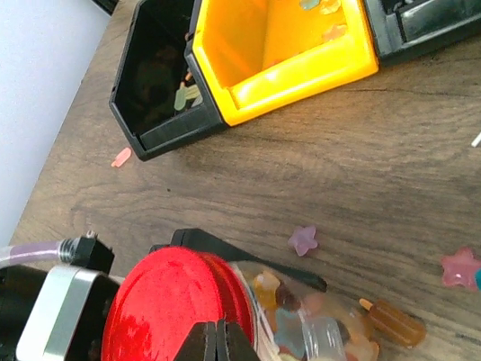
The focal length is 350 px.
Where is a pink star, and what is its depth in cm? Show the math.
Location: (461, 266)
Opposite edges: (453, 285), (471, 251)
Apparent size = √((471 − 453)² + (285 − 251)²) = 38 px
Actual size ≈ 1.9 cm
Depth = focal length × actual size ÷ apparent size = 350 × 1.9 ÷ 38 = 17.5 cm
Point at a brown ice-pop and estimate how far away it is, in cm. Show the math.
Location: (392, 321)
Opposite edges: (384, 332), (398, 309)
Apparent size = √((398 − 384)² + (332 − 309)²) = 27 px
Actual size ≈ 1.4 cm
Depth = focal length × actual size ÷ apparent size = 350 × 1.4 ÷ 27 = 18.1 cm
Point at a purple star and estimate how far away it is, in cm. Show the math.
Location: (302, 240)
Opposite edges: (300, 227), (304, 255)
Apparent size = √((304 − 300)² + (255 − 227)²) = 28 px
Actual size ≈ 1.9 cm
Depth = focal length × actual size ÷ apparent size = 350 × 1.9 ÷ 28 = 23.8 cm
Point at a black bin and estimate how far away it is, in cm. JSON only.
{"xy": [410, 29], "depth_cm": 19.8}
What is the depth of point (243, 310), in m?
0.106
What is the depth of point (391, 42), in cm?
20.3
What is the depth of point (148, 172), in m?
0.409
